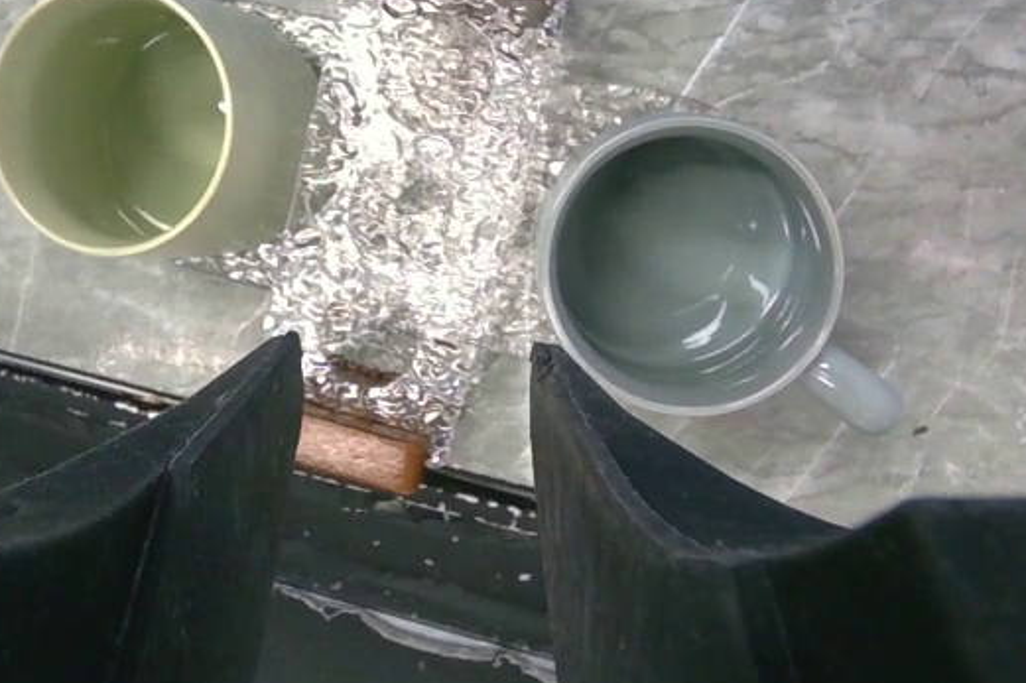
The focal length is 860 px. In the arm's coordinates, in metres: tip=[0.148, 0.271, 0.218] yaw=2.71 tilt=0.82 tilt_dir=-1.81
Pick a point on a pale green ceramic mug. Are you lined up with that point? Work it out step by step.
Pale green ceramic mug: pixel (152, 89)
Going straight down, the gripper lands at: (530, 263)
Offset right in the picture ≈ -0.160 m
Offset up in the picture ≈ 0.072 m
Picture right, in the arm's axes = (cos(yaw), sin(yaw)) = (cos(2.71), sin(2.71)) = (-0.908, 0.418)
Picture up, in the arm's axes = (-sin(yaw), cos(yaw)) = (-0.418, -0.908)
Move = offset right × picture right + offset up × picture up = -0.160 × (-0.908, 0.418) + 0.072 × (-0.418, -0.908) = (0.115, -0.132) m
Goal = tip + move = (0.148, 0.271) + (0.115, -0.132) = (0.263, 0.139) m
Length of the move = √(0.115² + (-0.132)²) = 0.175 m
Lined up (within 0.02 m)? 0.175 ≥ 0.02, so no
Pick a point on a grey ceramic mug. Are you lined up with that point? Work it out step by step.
Grey ceramic mug: pixel (690, 260)
Going straight down, the gripper lands at: (530, 263)
Offset right in the picture ≈ 0.064 m
Offset up in the picture ≈ 0.002 m
Picture right, in the arm's axes = (cos(yaw), sin(yaw)) = (cos(2.71), sin(2.71)) = (-0.908, 0.418)
Picture up, in the arm's axes = (-sin(yaw), cos(yaw)) = (-0.418, -0.908)
Move = offset right × picture right + offset up × picture up = 0.064 × (-0.908, 0.418) + 0.002 × (-0.418, -0.908) = (-0.059, 0.025) m
Goal = tip + move = (0.148, 0.271) + (-0.059, 0.025) = (0.089, 0.296) m
Length of the move = √((-0.059)² + 0.025²) = 0.064 m
Lined up (within 0.02 m)? 0.064 ≥ 0.02, so no
